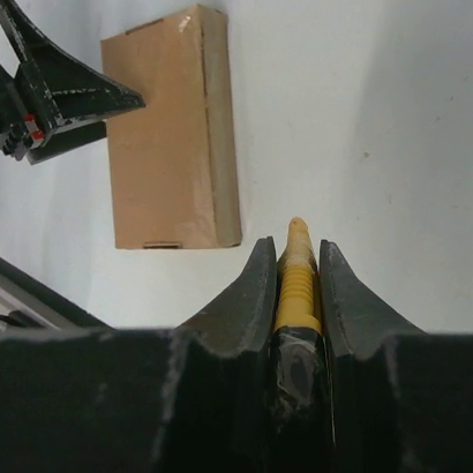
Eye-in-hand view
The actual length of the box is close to 7.7 inches.
